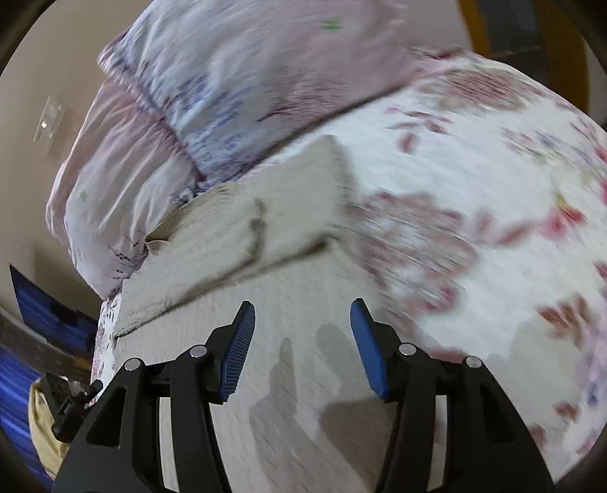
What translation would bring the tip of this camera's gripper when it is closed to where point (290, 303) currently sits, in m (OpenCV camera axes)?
(-0.011, 0.007, 0.048)

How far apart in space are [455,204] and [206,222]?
12.69 inches

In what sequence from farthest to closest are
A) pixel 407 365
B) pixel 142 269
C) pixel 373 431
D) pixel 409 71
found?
pixel 142 269 → pixel 409 71 → pixel 373 431 → pixel 407 365

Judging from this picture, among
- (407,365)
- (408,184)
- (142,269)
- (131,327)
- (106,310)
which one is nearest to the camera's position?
(407,365)

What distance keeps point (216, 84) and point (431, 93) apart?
29.8 centimetres

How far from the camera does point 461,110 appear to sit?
0.613 feet

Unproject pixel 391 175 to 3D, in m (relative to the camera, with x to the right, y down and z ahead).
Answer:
(0.081, -0.066, 0.194)

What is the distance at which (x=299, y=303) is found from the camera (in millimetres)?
174

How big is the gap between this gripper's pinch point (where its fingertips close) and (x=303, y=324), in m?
0.037

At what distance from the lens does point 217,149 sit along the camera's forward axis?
1.064ft

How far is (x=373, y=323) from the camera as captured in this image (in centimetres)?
9.2

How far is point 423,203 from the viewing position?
6.28 inches

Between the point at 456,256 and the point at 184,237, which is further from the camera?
the point at 184,237

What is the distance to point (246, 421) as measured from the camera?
5.21 inches

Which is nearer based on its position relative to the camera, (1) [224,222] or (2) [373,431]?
(2) [373,431]

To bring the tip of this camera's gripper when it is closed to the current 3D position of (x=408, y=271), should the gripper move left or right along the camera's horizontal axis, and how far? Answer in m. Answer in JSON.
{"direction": "right", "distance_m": 0.068}

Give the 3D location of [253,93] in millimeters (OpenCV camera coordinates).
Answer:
(-67, -213, 266)

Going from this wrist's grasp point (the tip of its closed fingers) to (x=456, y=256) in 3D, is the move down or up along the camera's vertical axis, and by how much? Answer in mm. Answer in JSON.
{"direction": "up", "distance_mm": 31}

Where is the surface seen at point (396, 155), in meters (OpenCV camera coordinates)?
(0.092, -0.091, 0.204)

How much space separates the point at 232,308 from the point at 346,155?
0.200 meters

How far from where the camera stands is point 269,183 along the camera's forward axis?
28.4 cm

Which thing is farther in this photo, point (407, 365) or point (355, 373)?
point (355, 373)

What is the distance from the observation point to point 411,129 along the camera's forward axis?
0.701ft

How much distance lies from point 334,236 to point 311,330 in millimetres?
75

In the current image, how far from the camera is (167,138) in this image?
0.331 metres

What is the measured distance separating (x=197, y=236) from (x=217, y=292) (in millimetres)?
133

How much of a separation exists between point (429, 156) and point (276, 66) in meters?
0.225
